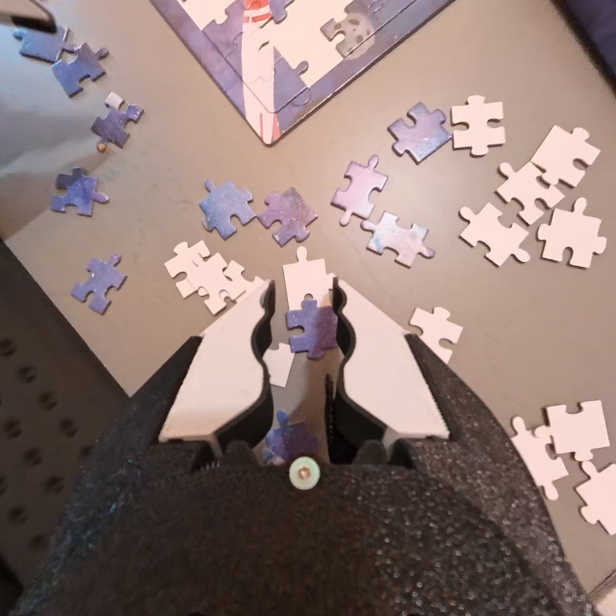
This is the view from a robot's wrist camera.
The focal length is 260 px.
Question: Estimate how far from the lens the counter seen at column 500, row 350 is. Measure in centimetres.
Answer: 16.1 centimetres

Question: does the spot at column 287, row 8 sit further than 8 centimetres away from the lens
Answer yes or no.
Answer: yes

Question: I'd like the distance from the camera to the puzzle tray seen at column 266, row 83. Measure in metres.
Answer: 0.177 metres

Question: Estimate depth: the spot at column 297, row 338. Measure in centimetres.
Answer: 16.8 centimetres

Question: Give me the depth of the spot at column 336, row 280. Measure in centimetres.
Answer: 14.6 centimetres

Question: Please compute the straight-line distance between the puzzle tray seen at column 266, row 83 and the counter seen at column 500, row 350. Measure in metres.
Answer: 0.234 metres

